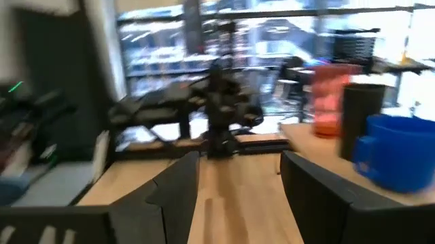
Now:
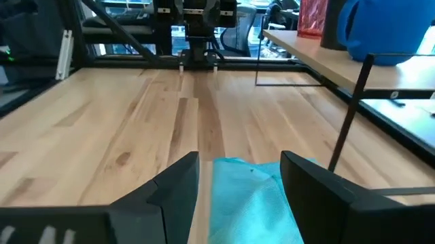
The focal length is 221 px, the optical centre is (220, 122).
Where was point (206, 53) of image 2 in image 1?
[225, 142]
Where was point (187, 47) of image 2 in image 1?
[207, 132]
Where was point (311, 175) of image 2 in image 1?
on the gripper
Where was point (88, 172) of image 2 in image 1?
out of view
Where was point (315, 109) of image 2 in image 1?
hidden
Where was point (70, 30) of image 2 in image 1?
[107, 130]
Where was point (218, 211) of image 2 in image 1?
out of view
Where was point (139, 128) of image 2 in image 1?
out of view
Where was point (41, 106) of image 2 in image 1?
hidden
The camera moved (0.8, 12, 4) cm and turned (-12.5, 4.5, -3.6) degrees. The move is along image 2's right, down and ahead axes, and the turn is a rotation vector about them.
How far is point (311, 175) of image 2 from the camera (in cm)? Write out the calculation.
Match in image 1: it moves with the camera, so can't triangulate
Estimated depth: about 7.6 cm
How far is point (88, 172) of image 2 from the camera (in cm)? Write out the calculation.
Match in image 1: out of view, so can't triangulate
Estimated depth: about 29.8 cm
